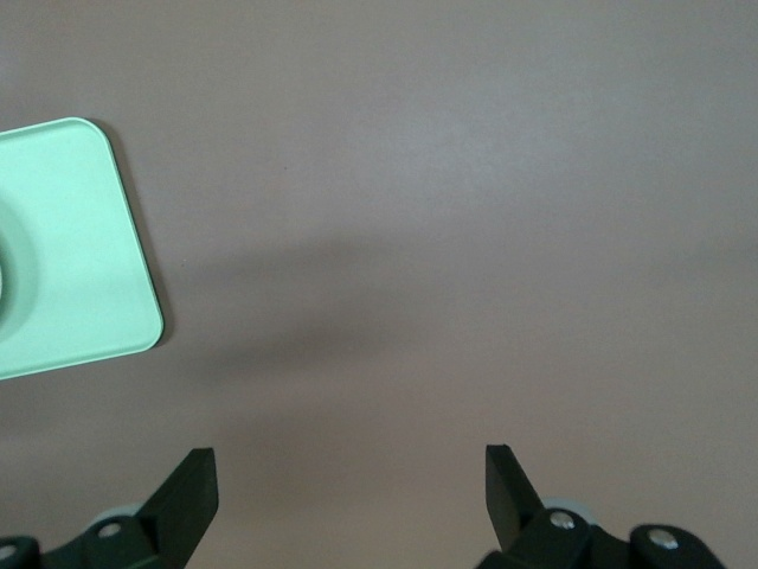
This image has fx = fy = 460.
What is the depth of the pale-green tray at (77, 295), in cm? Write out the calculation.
Physical size ≈ 27.0 cm
Opposite edges: (36, 125), (83, 361)
Size in pixels = sqrt((83 - 36)^2 + (361 - 125)^2) = 241 px
Depth = focal length * physical size / size in pixels = 460 * 27.0 / 241 = 51.5 cm
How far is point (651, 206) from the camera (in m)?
0.499
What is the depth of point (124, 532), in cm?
10.3
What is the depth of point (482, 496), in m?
0.569
